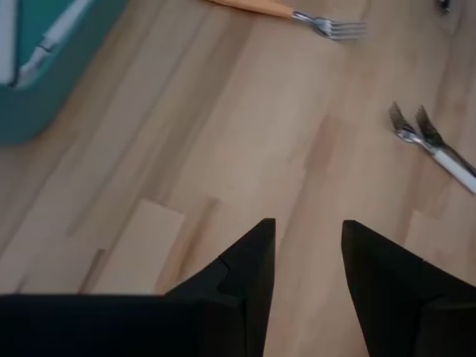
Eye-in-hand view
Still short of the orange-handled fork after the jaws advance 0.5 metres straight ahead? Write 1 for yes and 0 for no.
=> 0
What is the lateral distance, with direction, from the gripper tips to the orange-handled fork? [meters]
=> 0.05 right
